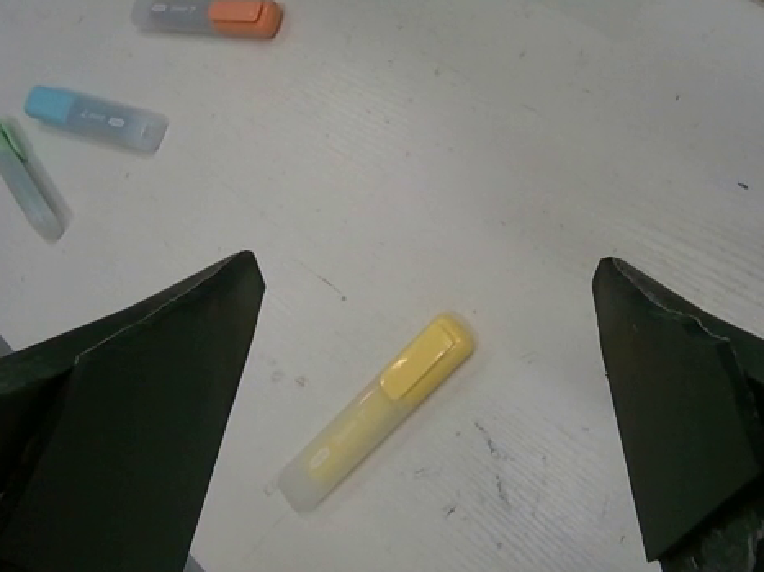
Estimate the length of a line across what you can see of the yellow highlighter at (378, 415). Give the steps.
Actual size: about 2.3 cm
Edges: (359, 396), (392, 429)
Size in the image = sqrt((392 - 359)^2 + (429 - 396)^2) = 47 px
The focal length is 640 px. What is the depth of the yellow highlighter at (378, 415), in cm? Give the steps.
Distance from the camera = focal length * actual size / size in the image = 640 * 2.3 / 47 = 31.3 cm
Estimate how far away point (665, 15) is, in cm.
31.6
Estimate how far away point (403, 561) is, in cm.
29.2
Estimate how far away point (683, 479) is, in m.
0.096
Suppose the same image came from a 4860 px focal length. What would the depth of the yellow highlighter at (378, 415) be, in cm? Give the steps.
Distance from the camera = focal length * actual size / size in the image = 4860 * 2.3 / 47 = 237.8 cm
